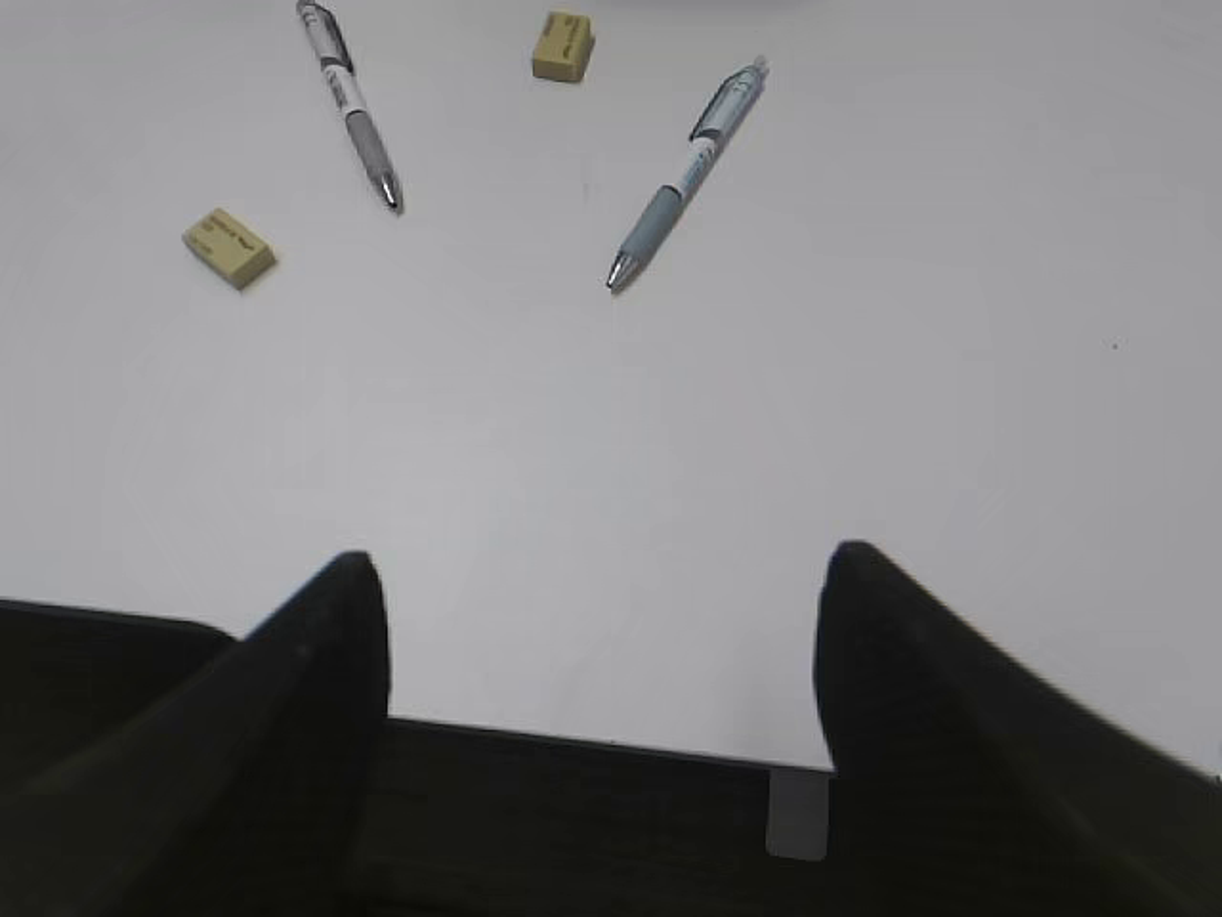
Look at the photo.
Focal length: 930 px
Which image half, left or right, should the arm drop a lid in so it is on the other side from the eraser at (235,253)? right
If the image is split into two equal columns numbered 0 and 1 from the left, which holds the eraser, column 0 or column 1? column 0
